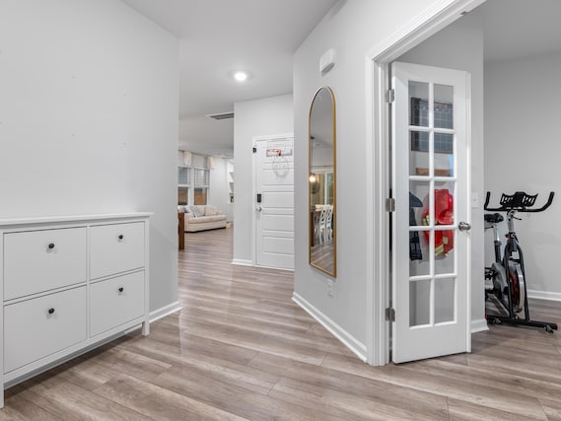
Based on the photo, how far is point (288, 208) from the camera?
4643 mm

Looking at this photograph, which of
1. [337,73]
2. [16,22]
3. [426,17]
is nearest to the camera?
[426,17]

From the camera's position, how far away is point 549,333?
2.41 m

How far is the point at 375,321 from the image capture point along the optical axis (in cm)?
195

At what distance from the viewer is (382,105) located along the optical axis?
6.33 ft

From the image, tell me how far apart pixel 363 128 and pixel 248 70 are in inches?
91.5

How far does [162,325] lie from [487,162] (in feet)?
12.5

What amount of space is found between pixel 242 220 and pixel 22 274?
349 centimetres

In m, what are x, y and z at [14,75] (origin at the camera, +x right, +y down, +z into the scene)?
(-1.53, -0.78, 1.78)

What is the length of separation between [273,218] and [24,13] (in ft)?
11.4

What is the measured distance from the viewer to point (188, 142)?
8827mm

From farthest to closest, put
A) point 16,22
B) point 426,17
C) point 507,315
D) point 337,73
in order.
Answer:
1. point 507,315
2. point 337,73
3. point 16,22
4. point 426,17

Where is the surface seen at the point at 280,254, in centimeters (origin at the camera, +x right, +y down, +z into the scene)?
(0, 68, 468)

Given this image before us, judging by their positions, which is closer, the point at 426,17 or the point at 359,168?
the point at 426,17

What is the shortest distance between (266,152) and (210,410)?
3772mm

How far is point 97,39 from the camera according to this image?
87.3 inches

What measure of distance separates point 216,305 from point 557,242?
3.69 metres

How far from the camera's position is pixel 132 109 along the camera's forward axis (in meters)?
2.49

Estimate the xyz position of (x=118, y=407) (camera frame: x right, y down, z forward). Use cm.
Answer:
(-82, 100, 156)

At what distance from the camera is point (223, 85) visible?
14.0 ft

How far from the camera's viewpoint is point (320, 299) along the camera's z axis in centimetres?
268

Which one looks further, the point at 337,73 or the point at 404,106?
the point at 337,73

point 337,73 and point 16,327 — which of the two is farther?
point 337,73
